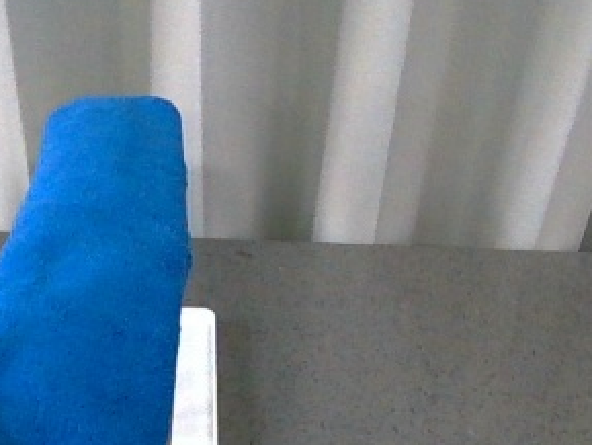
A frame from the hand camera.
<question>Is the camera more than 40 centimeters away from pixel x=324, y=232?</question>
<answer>Yes.</answer>
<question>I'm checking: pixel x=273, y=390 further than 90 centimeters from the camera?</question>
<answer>No.</answer>
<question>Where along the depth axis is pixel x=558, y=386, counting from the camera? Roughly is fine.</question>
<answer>57 centimeters.</answer>
